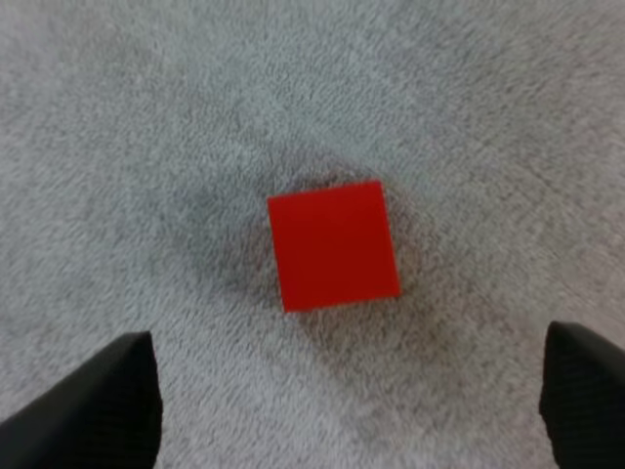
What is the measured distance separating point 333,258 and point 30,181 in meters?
0.133

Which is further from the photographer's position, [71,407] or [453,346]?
[453,346]

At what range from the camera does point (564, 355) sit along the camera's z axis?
0.311ft

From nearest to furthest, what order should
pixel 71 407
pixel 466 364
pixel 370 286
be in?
pixel 71 407 → pixel 370 286 → pixel 466 364

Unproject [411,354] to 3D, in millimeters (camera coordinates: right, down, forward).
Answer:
(36, 43, 232)

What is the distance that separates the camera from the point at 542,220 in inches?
9.32

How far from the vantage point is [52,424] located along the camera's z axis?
0.076 metres

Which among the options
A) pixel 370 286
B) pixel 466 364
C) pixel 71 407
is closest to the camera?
pixel 71 407

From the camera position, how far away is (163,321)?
0.236m

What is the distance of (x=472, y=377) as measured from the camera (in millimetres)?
231

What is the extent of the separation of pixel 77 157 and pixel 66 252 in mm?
39

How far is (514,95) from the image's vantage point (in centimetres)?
24.3

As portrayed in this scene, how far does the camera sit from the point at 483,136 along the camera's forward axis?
0.241 metres

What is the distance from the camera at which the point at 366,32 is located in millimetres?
247

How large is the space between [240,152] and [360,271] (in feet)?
0.259

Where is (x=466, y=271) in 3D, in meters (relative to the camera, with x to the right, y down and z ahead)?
(0.058, 0.011, 0.235)

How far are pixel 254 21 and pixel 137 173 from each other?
0.079 metres

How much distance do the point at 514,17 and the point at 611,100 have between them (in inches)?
2.04

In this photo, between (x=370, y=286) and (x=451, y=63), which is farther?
(x=451, y=63)

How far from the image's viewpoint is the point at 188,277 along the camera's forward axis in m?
0.238

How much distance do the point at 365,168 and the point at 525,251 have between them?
0.071 m

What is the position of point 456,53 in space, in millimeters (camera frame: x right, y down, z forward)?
(56, -78, 245)
